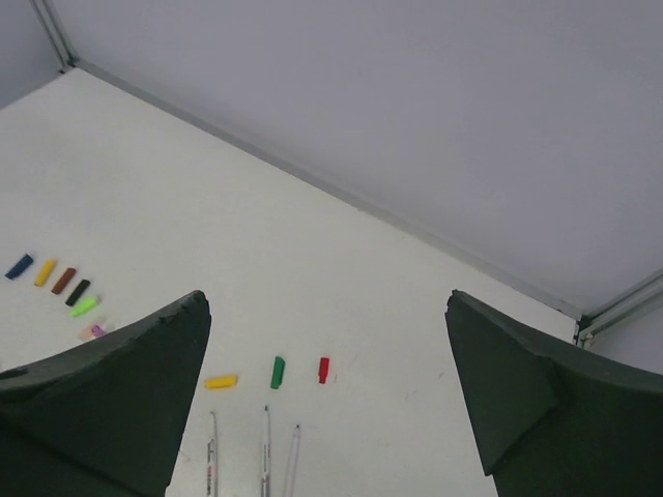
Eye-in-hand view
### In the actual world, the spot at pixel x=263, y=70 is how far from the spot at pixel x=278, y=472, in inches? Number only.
23.1

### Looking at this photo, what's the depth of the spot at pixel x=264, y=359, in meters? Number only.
0.559

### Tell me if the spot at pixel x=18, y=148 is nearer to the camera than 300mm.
No

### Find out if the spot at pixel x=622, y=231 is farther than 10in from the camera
Yes

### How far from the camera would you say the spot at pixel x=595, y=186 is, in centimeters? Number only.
51.0

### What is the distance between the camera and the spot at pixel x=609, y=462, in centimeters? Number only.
6.5

